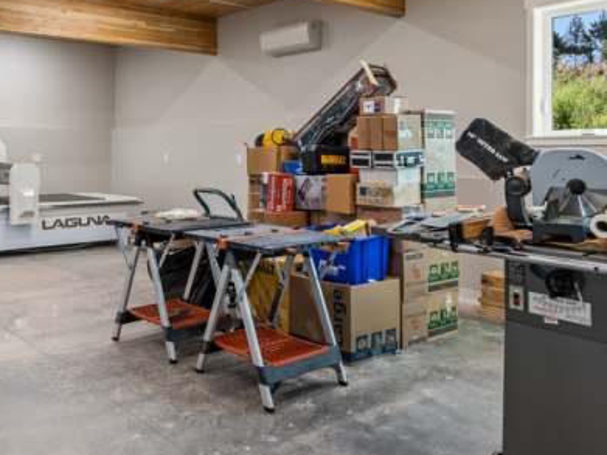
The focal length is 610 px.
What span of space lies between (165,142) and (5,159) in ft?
7.94

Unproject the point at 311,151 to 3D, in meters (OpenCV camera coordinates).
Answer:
(0.03, -0.65, 5.01)

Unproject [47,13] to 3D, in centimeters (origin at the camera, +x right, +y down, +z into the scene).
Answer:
(-327, -272, 716)

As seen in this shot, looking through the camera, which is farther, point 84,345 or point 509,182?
point 84,345

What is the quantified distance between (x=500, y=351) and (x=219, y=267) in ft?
6.84

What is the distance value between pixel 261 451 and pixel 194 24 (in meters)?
6.95

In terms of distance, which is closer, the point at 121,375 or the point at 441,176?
the point at 121,375

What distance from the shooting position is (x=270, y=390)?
3467mm

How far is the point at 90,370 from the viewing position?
3841 mm

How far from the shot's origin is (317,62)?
731 cm

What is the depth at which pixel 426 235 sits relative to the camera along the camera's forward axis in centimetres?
278

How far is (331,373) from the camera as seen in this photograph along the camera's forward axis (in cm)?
410

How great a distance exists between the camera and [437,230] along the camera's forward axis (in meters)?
2.79

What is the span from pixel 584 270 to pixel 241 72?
663 cm

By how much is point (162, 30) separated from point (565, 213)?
6.94 meters

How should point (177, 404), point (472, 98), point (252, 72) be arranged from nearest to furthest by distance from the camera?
point (177, 404), point (472, 98), point (252, 72)

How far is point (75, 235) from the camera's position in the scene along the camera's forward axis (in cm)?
817

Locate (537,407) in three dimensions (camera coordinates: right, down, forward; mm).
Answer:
(915, 703, 2692)

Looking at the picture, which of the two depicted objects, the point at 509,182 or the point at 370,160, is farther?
the point at 370,160

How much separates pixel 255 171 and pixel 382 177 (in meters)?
1.37

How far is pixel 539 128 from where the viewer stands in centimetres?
563

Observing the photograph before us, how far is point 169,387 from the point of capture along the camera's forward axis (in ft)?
11.9

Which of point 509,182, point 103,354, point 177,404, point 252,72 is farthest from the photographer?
point 252,72
